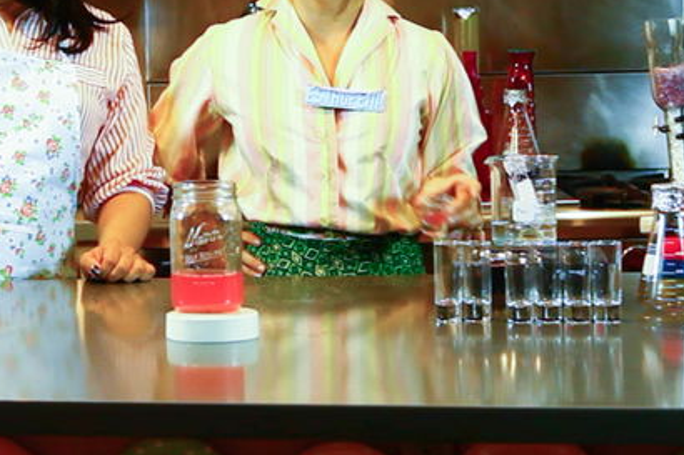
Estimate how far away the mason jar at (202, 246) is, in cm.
185.3
